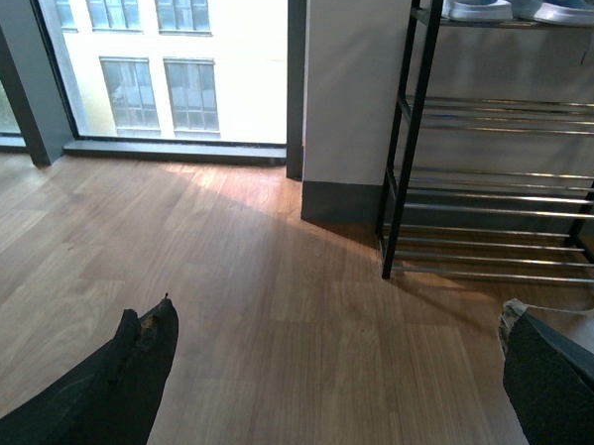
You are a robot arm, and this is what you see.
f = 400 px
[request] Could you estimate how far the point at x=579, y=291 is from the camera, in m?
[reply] 0.841 m
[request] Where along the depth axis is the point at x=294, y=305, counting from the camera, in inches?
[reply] 31.8 in
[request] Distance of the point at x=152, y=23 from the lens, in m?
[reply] 1.339 m
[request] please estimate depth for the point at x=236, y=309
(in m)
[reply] 0.798 m
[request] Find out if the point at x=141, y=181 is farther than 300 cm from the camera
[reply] no
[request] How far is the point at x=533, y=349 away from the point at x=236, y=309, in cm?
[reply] 75.0 cm
